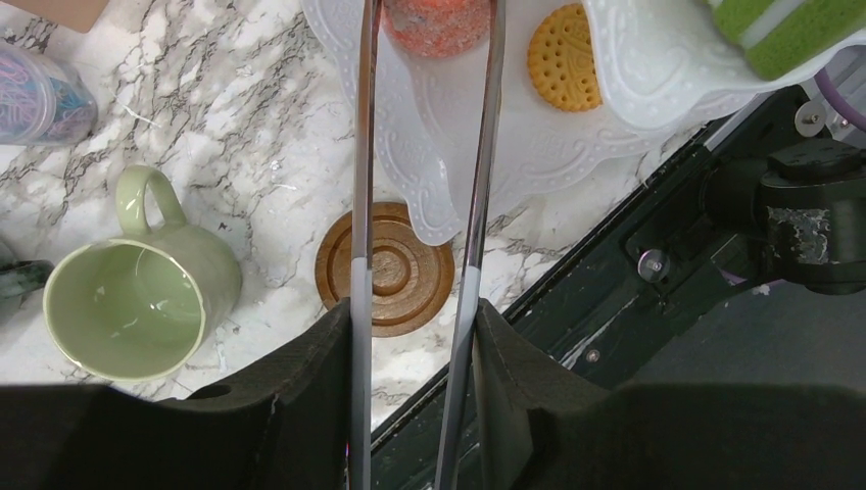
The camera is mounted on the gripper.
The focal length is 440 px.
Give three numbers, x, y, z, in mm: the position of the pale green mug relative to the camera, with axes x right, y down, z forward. -215, 29, 320
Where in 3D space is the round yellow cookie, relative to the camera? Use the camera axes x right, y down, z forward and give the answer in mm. 57, -86, 202
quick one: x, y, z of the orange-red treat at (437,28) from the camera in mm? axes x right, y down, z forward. 0, -94, 186
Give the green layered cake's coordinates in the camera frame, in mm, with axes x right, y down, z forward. 61, -39, 77
